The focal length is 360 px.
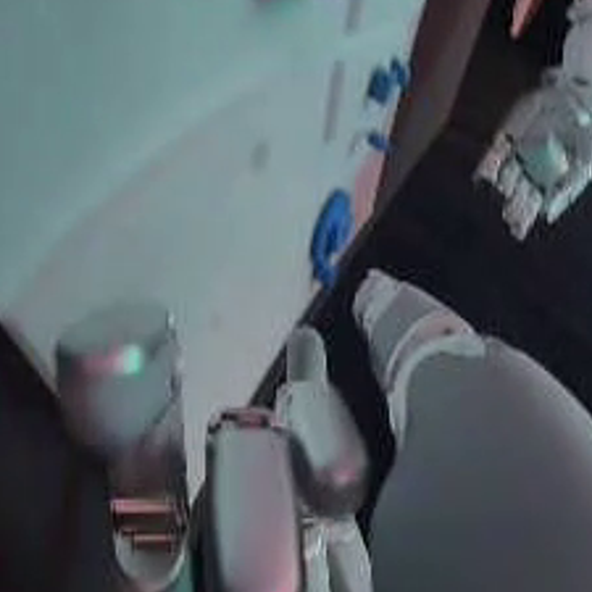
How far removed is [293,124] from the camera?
0.730 ft

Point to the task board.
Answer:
(82, 85)

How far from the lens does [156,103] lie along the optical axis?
0.13 meters

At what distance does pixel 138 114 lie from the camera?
125 mm

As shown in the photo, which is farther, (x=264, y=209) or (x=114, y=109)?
(x=264, y=209)

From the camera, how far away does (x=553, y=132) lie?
36.3cm

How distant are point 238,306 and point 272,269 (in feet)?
0.14

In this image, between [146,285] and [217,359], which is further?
[217,359]

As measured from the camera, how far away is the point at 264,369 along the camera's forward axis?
13.76 inches

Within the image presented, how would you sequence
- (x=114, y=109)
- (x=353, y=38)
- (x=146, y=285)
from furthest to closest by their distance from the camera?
(x=353, y=38) → (x=146, y=285) → (x=114, y=109)

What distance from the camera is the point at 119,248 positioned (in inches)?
5.56

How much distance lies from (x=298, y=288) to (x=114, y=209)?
23.5 centimetres

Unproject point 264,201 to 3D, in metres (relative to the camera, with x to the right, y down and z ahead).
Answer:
(-0.021, -0.049, 0.232)

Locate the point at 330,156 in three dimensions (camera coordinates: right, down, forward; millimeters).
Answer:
(25, -92, 290)

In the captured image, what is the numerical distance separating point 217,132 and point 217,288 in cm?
7.9

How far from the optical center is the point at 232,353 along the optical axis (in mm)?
271

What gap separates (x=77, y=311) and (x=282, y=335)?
9.61 inches

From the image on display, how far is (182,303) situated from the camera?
0.636 ft
